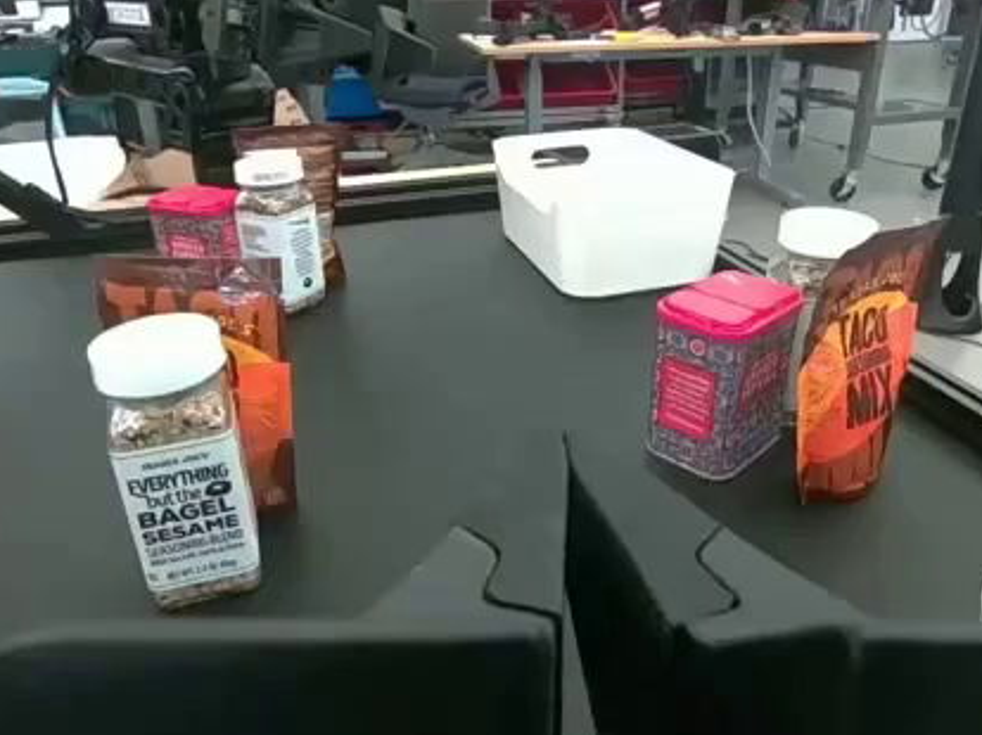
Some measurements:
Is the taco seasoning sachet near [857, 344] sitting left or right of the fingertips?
right
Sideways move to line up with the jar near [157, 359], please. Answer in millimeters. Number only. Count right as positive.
-126
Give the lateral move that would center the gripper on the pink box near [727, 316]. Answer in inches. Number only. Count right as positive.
3.7
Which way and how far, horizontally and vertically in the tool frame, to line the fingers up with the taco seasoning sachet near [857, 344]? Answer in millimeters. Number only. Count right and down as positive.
(146, 67)
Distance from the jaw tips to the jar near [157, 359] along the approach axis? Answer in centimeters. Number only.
14.8
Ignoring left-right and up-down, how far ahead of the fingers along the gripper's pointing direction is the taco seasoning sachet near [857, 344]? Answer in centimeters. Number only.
20.9
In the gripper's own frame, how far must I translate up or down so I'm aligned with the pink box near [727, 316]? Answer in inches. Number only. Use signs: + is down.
2.3
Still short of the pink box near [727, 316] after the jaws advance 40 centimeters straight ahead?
no
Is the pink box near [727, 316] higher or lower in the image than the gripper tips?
higher
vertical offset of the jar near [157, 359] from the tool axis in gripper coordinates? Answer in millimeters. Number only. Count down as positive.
48
